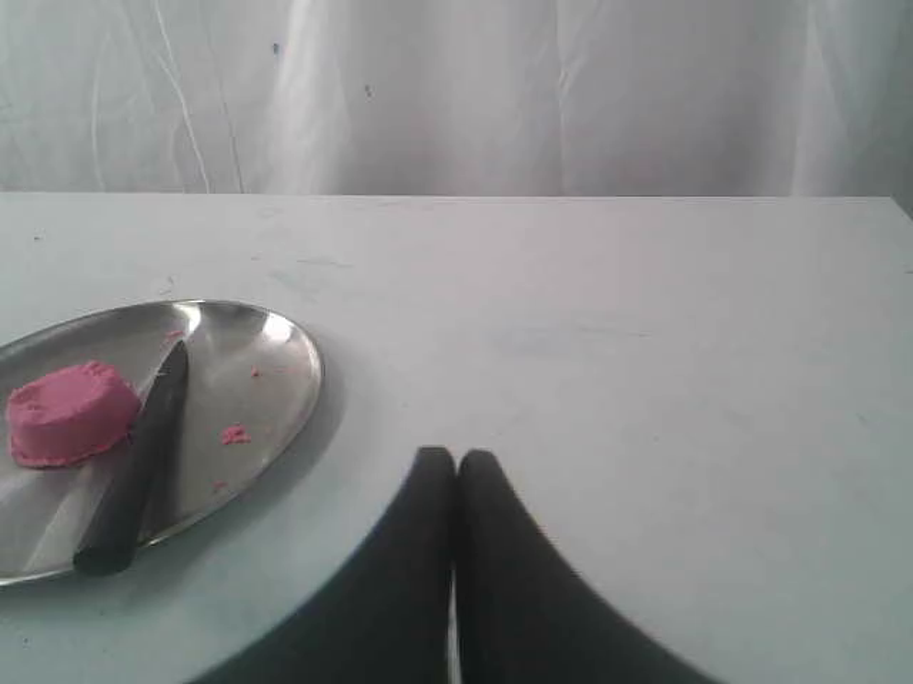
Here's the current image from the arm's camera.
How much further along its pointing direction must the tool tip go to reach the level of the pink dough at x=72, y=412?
About 26.6 cm.

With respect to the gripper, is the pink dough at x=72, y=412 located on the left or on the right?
Easy: left.

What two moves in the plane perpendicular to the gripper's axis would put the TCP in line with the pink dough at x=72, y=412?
It's 21.8 cm left and 12.8 cm down in the gripper's frame.

